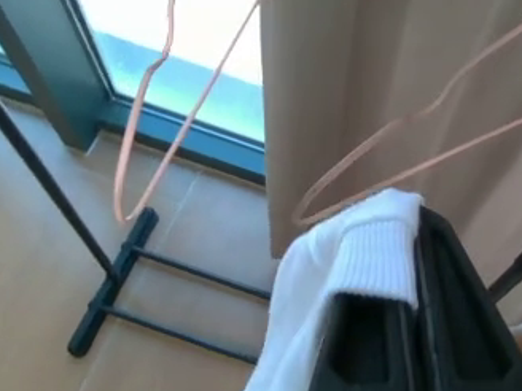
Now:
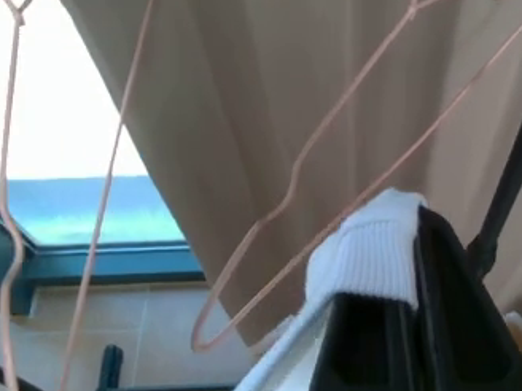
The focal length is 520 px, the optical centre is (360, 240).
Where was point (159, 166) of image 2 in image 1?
[275, 56]
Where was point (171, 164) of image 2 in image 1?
[282, 54]
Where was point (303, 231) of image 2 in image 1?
[374, 166]
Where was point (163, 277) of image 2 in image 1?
[219, 165]
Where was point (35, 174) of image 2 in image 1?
[141, 22]
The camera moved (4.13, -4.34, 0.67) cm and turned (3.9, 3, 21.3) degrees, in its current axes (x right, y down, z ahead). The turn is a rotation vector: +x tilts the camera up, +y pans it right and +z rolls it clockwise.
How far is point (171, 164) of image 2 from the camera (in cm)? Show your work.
Same point in image 1: (282, 54)
Lens distortion: small
Corrected for the turn = (282, 54) rotated by (-3.9, -3, -21.3) degrees = (201, 136)
Disparity in x = 201 − 171 = 30 px
Pixels from centre = 201 − 360 = -159 px
Depth = (focal length × move right − pixels from centre × move ahead) / disparity = (520 × 4.13 − (-159) × 0.67) / 30 = (2147.6 − (-106.53)) / 30 = 2254.13 / 30 = 75.1 cm
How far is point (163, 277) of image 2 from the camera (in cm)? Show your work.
Same point in image 1: (219, 165)
Lens distortion: small
Corrected for the turn = (219, 165) rotated by (-3.9, -3, -21.3) degrees = (179, 261)
Disparity in x = 179 − 163 = 16 px
Pixels from centre = 179 − 360 = -181 px
Depth = (focal length × move right − pixels from centre × move ahead) / disparity = (520 × 4.13 − (-181) × 0.67) / 16 = (2147.6 − (-121.27)) / 16 = 2268.87 / 16 = 141.8 cm
